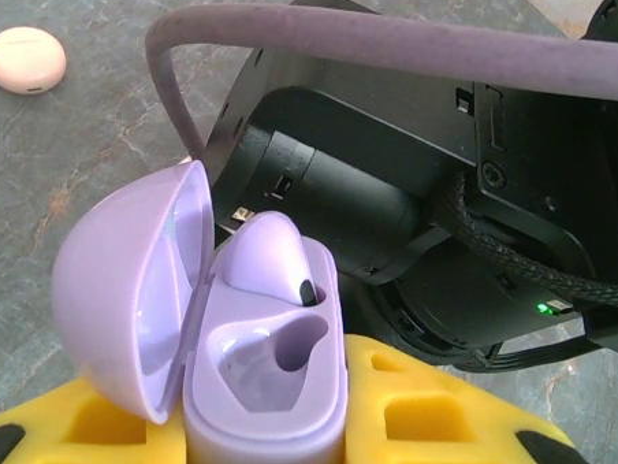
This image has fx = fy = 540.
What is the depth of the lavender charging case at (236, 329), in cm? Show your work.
Physical span: about 3.7 cm
Edge pixels: (59, 329), (341, 329)
Span in pixels = 341 - 59 = 282 px
Depth = focal length * physical span / span in pixels = 540 * 3.7 / 282 = 7.1 cm
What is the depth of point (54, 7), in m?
0.404
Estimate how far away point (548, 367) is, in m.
0.365
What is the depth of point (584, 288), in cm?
11.9
